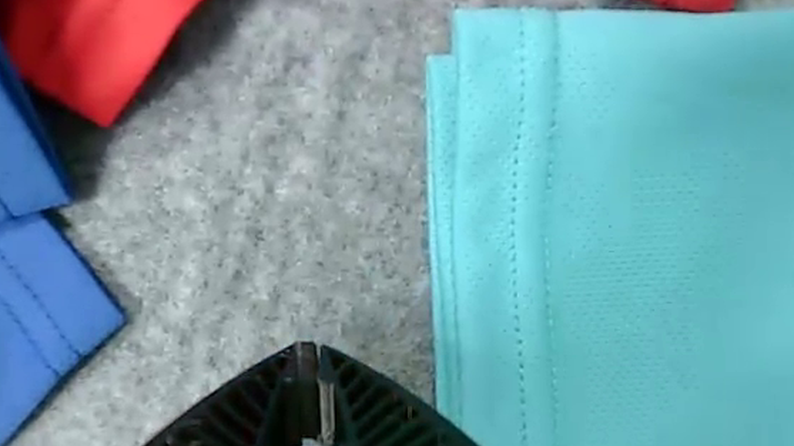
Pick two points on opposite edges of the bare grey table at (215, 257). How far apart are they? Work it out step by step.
True size ≈ 8.5 cm
Endpoints: (78, 187), (431, 368)
Size in the image = √((431 - 78)² + (368 - 187)²) = 397 px
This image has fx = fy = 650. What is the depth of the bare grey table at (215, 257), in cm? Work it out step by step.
Depth = focal length · true size / size in the image = 650 · 8.5 / 397 = 13.9 cm
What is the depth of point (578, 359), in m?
0.13
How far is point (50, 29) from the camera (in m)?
0.13
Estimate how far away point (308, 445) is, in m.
0.14
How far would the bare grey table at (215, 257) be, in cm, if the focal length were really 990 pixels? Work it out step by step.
Depth = focal length · true size / size in the image = 990 · 8.5 / 397 = 21.2 cm
